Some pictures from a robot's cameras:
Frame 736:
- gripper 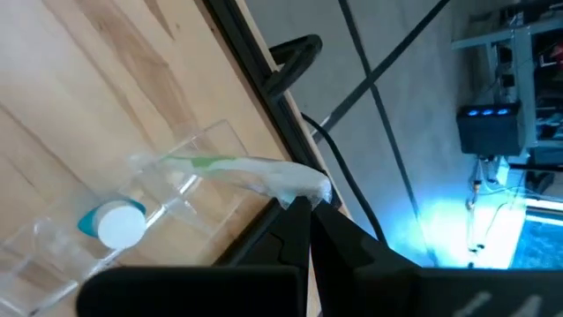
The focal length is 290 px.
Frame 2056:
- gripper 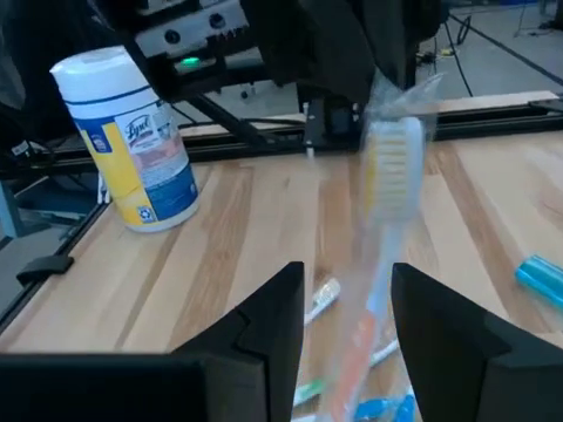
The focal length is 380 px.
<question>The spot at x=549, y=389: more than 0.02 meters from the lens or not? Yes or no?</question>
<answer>Yes</answer>
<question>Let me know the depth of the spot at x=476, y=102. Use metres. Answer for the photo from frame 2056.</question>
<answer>0.68 meters</answer>
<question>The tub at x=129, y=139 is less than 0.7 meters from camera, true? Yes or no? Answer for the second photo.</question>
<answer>Yes</answer>
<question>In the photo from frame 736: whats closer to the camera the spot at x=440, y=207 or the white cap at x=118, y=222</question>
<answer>The white cap at x=118, y=222</answer>
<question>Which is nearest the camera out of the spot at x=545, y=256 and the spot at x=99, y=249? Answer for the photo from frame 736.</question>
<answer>The spot at x=99, y=249</answer>
